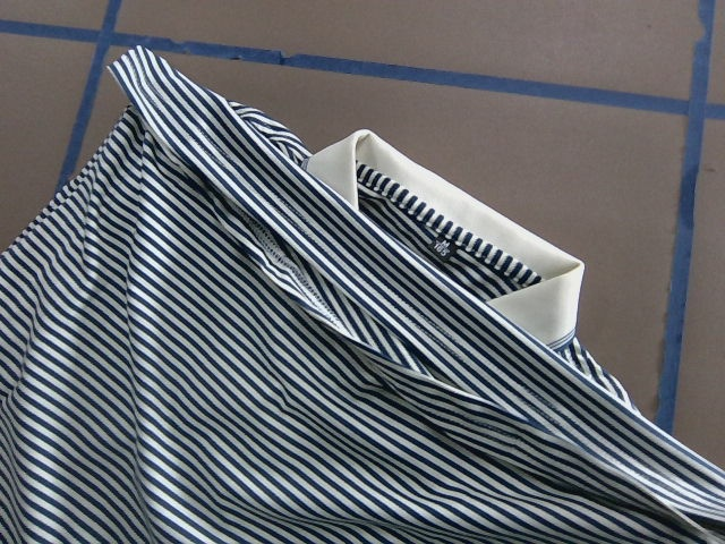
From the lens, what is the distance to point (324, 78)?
0.344 meters

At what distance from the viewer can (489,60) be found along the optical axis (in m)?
0.337

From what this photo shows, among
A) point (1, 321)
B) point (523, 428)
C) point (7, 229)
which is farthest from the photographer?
point (7, 229)

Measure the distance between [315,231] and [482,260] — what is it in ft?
0.327

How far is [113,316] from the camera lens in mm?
315

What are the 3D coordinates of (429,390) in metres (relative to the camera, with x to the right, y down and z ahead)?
(0.035, 0.064, 0.277)

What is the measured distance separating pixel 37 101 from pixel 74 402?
0.208 metres

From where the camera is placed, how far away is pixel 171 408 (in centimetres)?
30.2

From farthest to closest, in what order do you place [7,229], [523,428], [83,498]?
[7,229]
[83,498]
[523,428]

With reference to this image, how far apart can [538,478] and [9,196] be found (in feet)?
1.230

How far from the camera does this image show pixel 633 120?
12.69 inches

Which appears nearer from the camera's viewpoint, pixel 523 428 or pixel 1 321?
pixel 523 428

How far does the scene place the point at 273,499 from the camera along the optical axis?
0.290m

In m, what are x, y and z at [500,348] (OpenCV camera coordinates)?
(0.075, 0.043, 0.290)

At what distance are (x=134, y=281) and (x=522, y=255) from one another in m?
0.229

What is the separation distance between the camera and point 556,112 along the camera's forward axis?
327 millimetres

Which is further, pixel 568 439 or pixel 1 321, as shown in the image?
pixel 1 321

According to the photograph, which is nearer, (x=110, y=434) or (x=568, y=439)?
(x=568, y=439)

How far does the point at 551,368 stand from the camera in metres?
0.285

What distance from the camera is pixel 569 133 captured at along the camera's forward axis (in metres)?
0.325

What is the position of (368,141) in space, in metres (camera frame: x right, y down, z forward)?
(0.003, -0.080, 0.326)

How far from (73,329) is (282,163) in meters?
0.160
